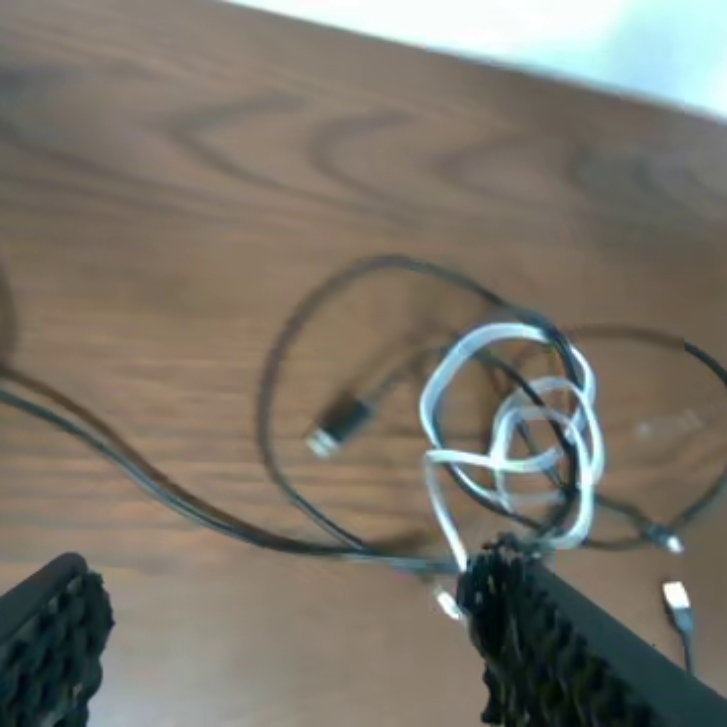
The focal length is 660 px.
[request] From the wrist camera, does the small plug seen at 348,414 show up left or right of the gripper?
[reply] right
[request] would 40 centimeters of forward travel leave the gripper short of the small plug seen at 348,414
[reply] no
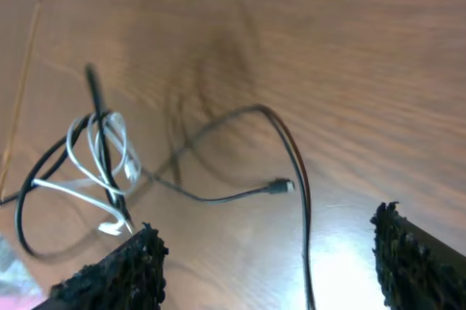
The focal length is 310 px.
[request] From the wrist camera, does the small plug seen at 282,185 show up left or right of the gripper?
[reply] right
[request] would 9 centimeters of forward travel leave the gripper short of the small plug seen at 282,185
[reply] yes
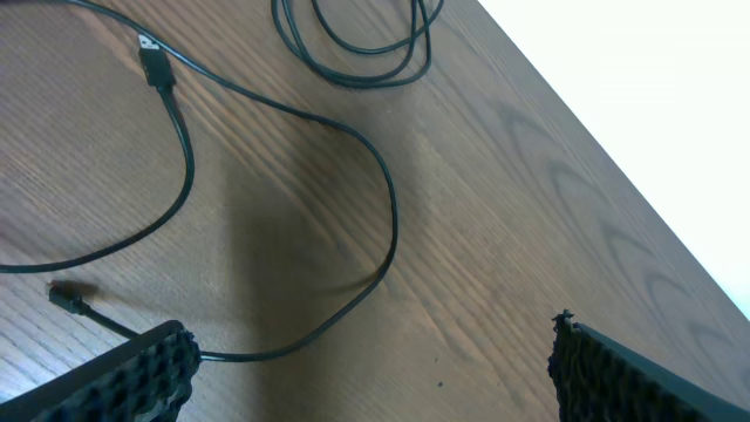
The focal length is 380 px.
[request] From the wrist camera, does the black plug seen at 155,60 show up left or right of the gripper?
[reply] left
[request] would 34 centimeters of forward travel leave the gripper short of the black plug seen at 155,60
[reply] no
